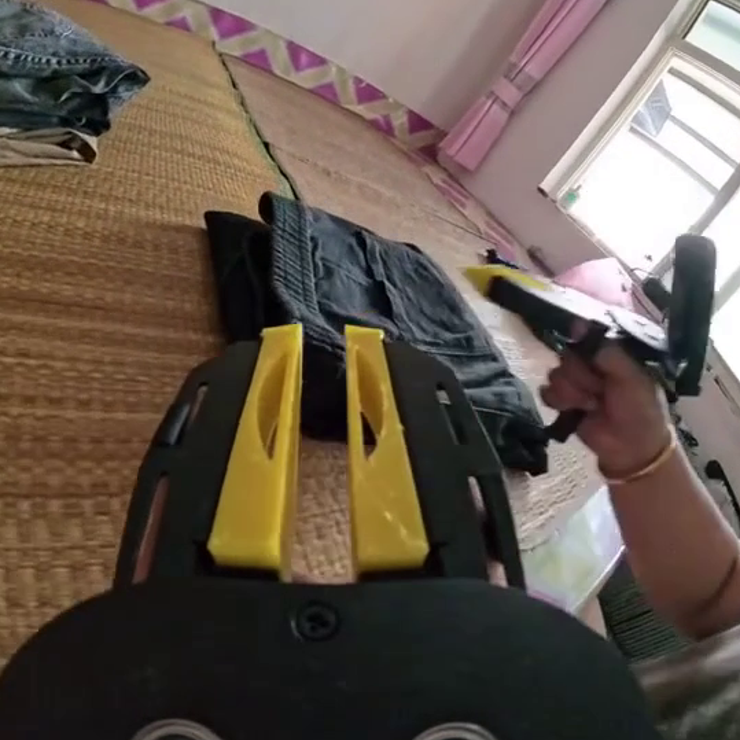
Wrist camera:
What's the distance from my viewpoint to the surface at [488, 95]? Around 68.9 in
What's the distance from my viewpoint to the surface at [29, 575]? Around 4.8 in
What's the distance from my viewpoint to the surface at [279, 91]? Around 46.3 in
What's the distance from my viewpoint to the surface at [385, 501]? Around 3.0 in
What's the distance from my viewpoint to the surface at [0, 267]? Around 7.5 in
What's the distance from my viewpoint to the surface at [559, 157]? Around 66.1 in
